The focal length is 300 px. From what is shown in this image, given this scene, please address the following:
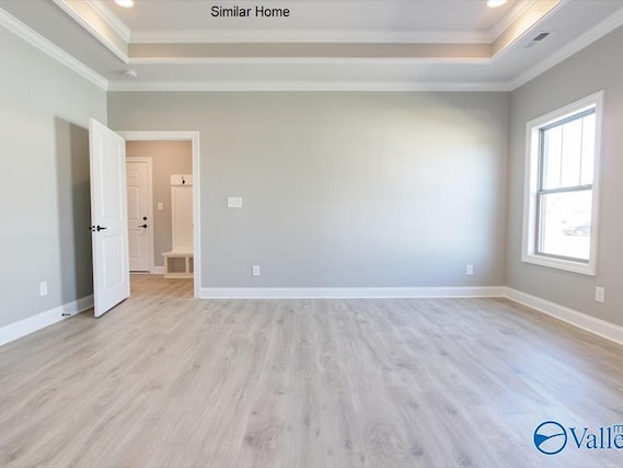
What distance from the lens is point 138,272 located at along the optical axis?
18.9 ft

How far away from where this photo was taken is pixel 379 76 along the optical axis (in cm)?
361

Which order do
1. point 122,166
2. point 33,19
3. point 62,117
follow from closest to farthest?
point 33,19
point 62,117
point 122,166

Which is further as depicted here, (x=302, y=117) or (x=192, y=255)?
(x=192, y=255)

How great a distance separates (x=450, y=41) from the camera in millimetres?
3294

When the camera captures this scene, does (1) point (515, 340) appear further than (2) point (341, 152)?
No

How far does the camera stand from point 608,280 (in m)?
2.64

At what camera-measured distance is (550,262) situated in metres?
3.26

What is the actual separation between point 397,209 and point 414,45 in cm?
186

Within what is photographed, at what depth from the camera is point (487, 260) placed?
398 centimetres

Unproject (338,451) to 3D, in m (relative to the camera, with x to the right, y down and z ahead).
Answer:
(0.13, 0.98, 1.37)

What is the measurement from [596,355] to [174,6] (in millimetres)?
4665

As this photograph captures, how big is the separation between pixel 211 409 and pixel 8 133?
287cm

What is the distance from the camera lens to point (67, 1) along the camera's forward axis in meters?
2.50

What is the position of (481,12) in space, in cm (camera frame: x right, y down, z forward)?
(165, -215, 292)

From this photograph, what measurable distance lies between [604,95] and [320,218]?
2984 mm

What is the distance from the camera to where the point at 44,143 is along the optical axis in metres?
2.97

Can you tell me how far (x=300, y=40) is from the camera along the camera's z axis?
3.26 metres

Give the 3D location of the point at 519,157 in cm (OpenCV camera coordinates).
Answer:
(261, -96, 375)

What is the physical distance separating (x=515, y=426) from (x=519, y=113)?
12.0 feet

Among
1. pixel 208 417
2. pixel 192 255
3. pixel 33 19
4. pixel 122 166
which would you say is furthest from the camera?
pixel 192 255

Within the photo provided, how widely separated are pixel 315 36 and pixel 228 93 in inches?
51.4

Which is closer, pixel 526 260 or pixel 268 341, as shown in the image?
pixel 268 341
